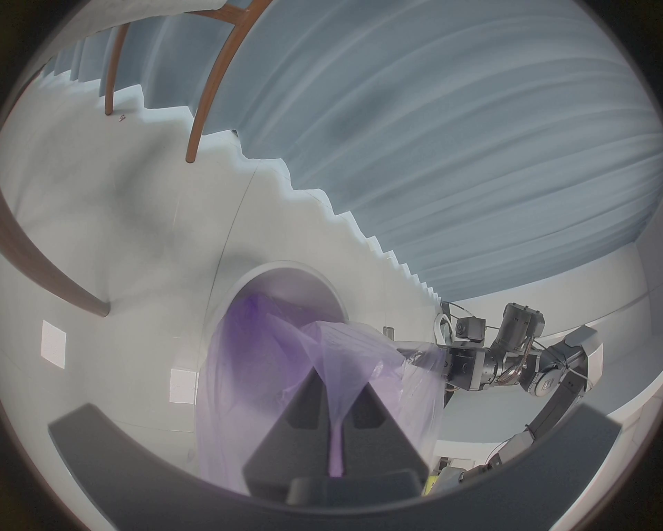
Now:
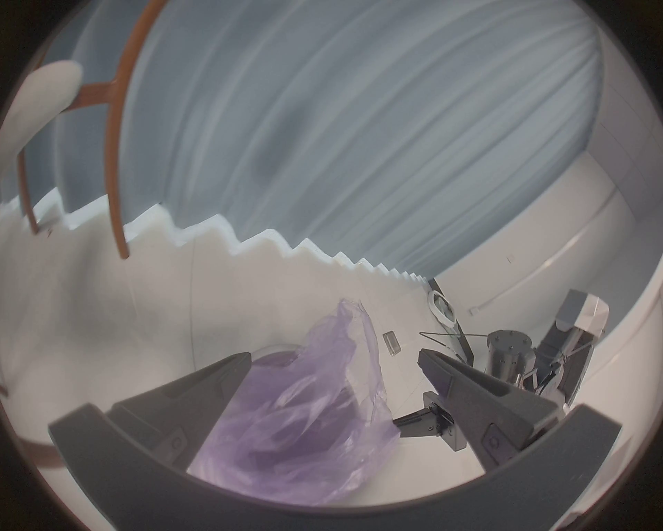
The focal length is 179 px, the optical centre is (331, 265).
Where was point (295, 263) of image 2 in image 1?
[333, 229]
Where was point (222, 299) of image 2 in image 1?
[260, 231]
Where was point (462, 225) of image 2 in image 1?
[496, 259]
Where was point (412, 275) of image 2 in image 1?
[430, 289]
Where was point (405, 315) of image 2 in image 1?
[410, 321]
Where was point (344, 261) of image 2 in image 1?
[375, 247]
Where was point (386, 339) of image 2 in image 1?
[385, 331]
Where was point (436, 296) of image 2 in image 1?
[444, 320]
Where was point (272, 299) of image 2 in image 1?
[301, 250]
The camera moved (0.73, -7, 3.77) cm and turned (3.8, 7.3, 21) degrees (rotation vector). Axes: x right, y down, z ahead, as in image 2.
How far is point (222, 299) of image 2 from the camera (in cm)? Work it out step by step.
Same point in image 1: (260, 231)
Lens distortion: too large to triangulate
Estimated depth ≈ 44.4 cm
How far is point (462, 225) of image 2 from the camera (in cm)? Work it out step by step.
Same point in image 1: (496, 259)
Lens distortion: too large to triangulate
Estimated depth ≈ 102.0 cm
